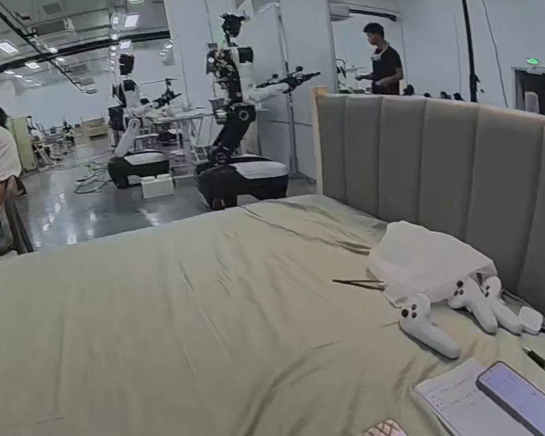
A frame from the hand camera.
- In three-dimensional space, how far apart are the surface at (339, 130) and the surface at (322, 113)?
- Approximately 4.1 in
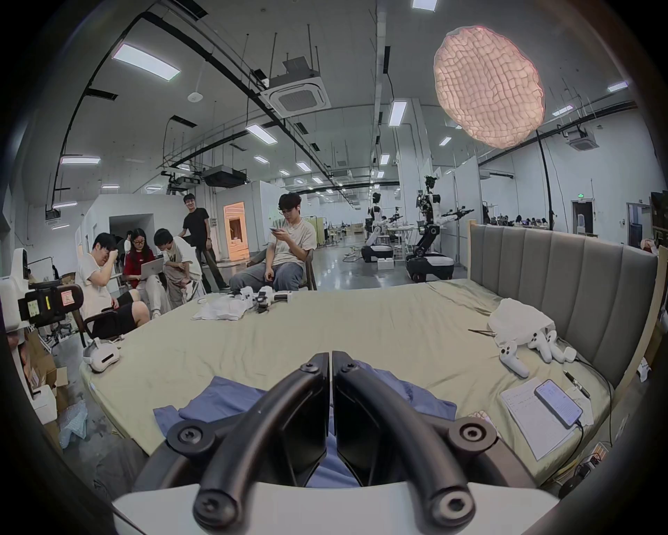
- In three-dimensional space, how far apart are the surface at (411, 191) and the surface at (267, 314)?
- Approximately 237.9 in
